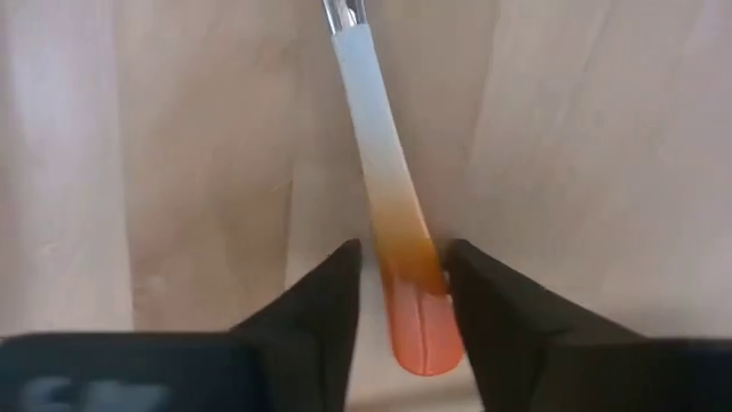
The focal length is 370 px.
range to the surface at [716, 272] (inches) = 3.6
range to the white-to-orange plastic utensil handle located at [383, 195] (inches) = 3.4
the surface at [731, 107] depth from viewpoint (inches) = 3.1
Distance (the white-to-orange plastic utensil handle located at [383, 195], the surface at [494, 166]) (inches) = 1.1
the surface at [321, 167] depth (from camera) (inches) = 3.4
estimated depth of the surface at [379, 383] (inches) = 4.1
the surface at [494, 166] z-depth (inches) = 3.4
